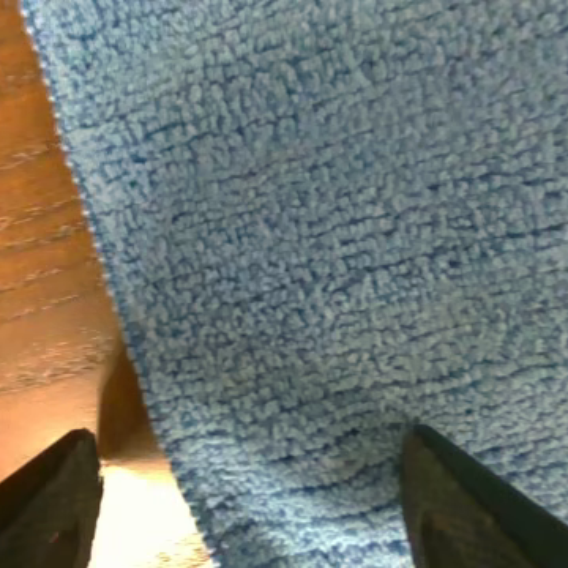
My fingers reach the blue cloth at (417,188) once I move 3.0 centimeters to the right, 4.9 centimeters up and 1.4 centimeters forward.
